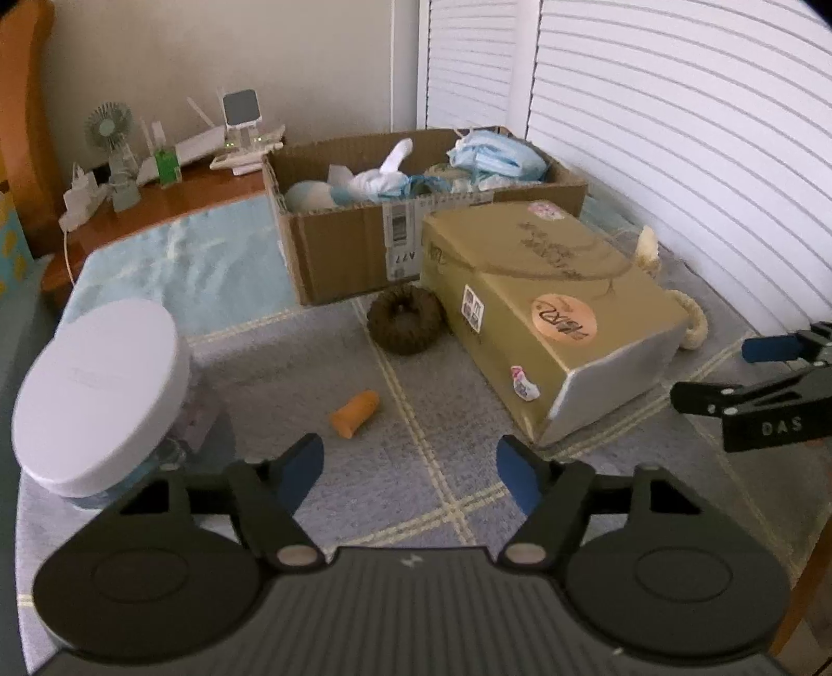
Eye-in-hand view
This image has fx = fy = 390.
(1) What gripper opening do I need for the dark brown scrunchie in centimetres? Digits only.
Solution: 4.5
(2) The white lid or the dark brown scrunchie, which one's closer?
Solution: white lid
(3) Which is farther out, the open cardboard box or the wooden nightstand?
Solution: wooden nightstand
